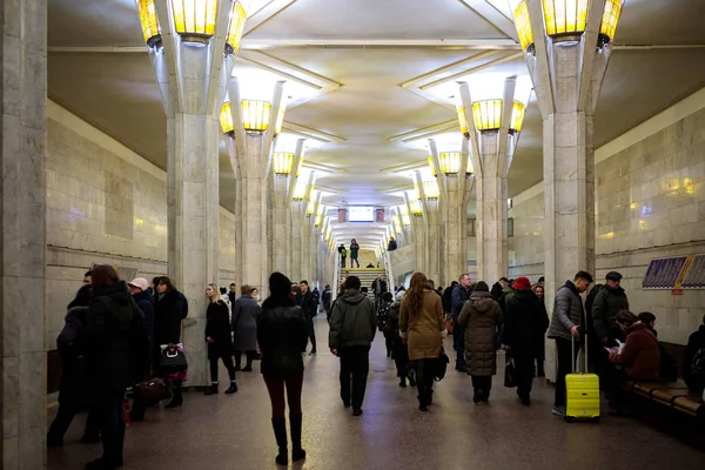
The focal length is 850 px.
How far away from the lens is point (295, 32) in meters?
16.7

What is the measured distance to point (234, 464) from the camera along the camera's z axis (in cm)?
698

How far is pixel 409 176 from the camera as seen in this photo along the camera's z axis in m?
40.0

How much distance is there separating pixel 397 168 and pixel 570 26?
24.3 metres

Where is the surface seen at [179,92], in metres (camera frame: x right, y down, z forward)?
(-2.51, -2.07, 12.27)

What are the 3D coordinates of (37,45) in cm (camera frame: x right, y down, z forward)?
(-215, -129, 575)

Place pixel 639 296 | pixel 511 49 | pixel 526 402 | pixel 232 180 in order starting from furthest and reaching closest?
pixel 232 180 → pixel 639 296 → pixel 511 49 → pixel 526 402

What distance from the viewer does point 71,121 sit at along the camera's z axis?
19109 mm

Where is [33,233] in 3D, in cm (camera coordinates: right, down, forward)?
(-214, -1, 568)

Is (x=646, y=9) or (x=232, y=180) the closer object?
(x=646, y=9)

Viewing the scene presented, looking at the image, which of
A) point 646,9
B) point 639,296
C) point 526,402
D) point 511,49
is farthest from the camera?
point 639,296

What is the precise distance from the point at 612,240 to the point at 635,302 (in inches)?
117

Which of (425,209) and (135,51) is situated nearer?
(135,51)

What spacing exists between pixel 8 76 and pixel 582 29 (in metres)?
9.14

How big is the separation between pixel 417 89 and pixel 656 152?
6.04m

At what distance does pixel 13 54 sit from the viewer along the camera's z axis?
559cm

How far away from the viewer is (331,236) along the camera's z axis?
256ft

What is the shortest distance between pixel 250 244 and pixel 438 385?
10381 mm

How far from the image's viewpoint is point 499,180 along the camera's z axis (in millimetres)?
22188

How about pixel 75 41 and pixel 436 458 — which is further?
pixel 75 41

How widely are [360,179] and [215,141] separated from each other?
28718 mm

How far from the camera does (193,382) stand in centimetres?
1212

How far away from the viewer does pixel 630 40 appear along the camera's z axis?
15.5 meters
